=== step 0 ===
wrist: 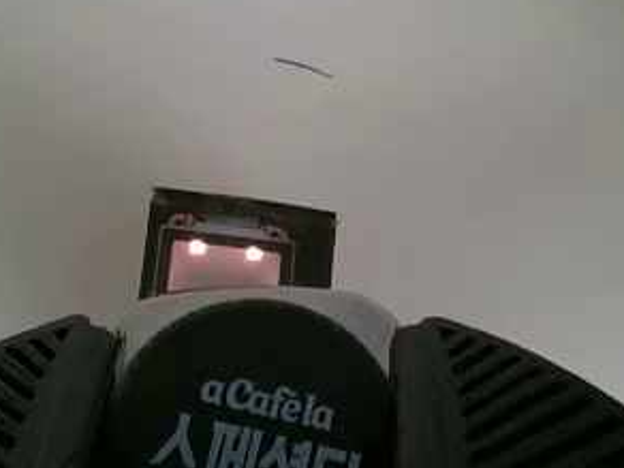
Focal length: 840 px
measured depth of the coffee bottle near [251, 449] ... 10.3 cm
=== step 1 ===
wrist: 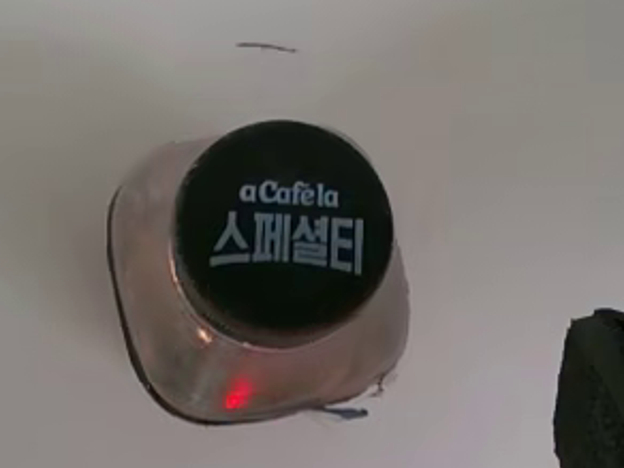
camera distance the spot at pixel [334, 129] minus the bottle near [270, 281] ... 18.1 cm
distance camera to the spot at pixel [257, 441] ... 29.7 cm
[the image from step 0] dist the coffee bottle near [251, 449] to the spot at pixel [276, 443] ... 0.3 cm
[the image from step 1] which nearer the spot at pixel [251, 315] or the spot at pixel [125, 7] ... the spot at pixel [251, 315]
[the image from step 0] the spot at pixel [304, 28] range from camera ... 33.8 cm
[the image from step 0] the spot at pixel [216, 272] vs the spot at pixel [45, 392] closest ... the spot at pixel [45, 392]
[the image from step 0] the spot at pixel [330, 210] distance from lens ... 32.6 cm
